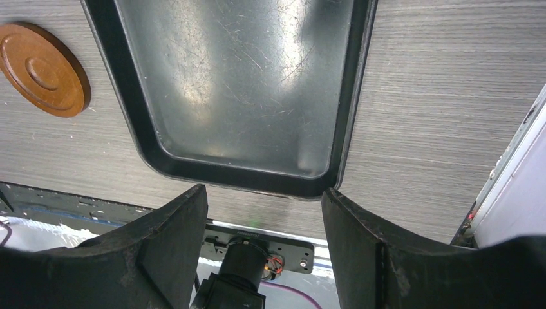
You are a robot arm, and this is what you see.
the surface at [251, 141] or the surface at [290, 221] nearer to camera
The surface at [251, 141].
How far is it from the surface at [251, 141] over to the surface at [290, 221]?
0.136 m.
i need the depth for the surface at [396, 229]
0.088 m.
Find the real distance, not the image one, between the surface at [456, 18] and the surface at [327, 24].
0.092 m.
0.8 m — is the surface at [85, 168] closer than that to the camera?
Yep.
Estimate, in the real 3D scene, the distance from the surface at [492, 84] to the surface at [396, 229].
0.207 m.
